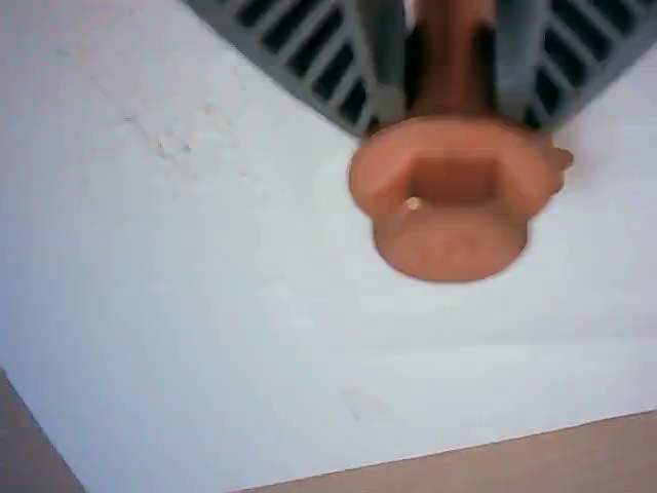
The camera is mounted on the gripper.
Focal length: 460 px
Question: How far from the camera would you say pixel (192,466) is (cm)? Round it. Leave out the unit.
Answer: 23

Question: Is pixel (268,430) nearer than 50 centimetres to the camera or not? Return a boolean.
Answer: true

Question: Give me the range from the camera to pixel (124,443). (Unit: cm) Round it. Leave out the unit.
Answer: 23

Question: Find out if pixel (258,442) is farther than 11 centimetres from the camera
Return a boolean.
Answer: true

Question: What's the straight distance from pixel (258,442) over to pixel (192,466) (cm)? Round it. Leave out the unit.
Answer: 3

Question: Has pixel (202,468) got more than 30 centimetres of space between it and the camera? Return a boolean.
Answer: false

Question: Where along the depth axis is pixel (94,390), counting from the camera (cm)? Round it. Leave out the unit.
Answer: 23

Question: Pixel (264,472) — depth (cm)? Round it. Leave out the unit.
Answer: 23

